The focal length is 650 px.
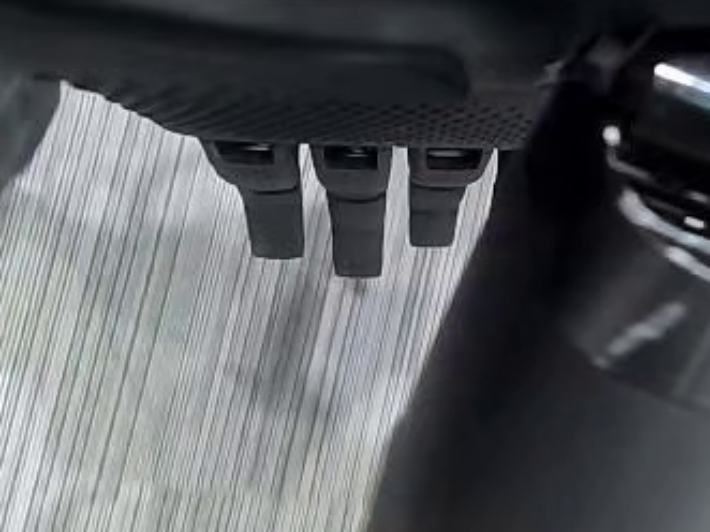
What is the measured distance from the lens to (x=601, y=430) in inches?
2.49

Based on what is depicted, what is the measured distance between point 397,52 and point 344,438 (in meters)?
0.630

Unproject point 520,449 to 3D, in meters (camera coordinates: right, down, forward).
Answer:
(0.018, 0.020, 0.069)

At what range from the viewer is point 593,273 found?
0.060 metres

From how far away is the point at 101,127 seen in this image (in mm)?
613

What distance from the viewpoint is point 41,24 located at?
2.51 inches

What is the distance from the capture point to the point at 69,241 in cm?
61.1

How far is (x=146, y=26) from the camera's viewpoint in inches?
2.53

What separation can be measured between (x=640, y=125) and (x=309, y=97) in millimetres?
37

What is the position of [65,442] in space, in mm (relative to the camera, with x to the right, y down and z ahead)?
(-256, 159, 616)

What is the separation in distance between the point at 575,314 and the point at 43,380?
0.631 metres

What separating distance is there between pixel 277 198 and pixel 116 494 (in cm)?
56.9

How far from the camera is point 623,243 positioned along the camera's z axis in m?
0.058

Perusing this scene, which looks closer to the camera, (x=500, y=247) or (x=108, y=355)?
(x=500, y=247)

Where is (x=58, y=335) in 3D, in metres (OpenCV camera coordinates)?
(-0.260, 0.062, 0.612)

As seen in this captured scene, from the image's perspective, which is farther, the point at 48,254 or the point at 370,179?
the point at 48,254

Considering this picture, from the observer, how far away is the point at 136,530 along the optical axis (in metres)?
0.629

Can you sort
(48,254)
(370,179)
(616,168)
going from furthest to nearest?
1. (48,254)
2. (370,179)
3. (616,168)

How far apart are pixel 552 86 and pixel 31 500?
666 mm

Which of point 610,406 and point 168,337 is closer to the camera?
point 610,406

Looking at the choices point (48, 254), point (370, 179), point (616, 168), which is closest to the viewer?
point (616, 168)

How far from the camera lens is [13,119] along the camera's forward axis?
528 mm

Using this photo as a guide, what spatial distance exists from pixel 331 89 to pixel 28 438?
2.072ft
